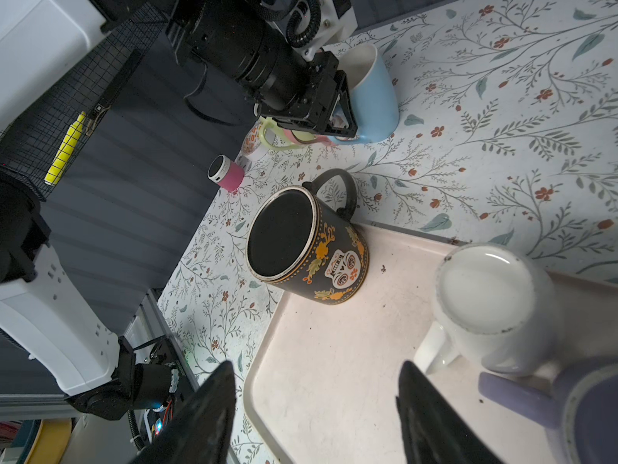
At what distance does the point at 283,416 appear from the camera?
12.43 inches

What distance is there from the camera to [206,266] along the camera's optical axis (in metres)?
0.568

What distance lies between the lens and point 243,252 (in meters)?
0.505

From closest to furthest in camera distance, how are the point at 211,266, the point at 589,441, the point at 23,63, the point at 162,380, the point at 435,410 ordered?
the point at 435,410, the point at 589,441, the point at 23,63, the point at 162,380, the point at 211,266

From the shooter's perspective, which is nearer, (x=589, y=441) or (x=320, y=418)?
(x=589, y=441)

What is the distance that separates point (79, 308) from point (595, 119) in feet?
1.898

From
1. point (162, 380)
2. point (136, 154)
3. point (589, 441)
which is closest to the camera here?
point (589, 441)

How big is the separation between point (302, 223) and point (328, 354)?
15.6 cm

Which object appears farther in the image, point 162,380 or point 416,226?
point 162,380

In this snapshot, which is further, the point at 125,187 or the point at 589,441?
the point at 125,187

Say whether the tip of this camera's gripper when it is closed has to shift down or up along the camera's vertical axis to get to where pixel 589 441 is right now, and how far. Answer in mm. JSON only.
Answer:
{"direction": "down", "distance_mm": 41}

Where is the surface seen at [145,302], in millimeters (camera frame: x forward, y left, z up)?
(692, 424, -170)

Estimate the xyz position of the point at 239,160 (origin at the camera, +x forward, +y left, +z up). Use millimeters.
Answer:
(670, 178, 173)

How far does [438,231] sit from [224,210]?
18.77 inches

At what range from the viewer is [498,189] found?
0.862 feet

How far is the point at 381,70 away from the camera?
31.2 centimetres

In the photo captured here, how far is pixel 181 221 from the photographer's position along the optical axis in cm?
71.6

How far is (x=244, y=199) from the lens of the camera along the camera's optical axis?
1.903ft

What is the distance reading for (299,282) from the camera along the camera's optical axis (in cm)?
26.0

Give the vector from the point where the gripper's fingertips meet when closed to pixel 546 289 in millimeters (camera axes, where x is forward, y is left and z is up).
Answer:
(45, -130, 19)

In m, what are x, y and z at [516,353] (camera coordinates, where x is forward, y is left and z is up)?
(0.145, -0.117, -0.064)

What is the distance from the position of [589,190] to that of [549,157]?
46 mm

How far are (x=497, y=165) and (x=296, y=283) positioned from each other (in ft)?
0.806

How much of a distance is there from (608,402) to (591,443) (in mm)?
19

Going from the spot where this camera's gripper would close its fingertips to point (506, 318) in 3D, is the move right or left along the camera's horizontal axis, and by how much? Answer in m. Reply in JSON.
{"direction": "right", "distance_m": 0.105}

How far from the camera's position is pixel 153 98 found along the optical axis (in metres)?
0.605

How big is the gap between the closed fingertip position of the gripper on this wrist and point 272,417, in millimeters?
287
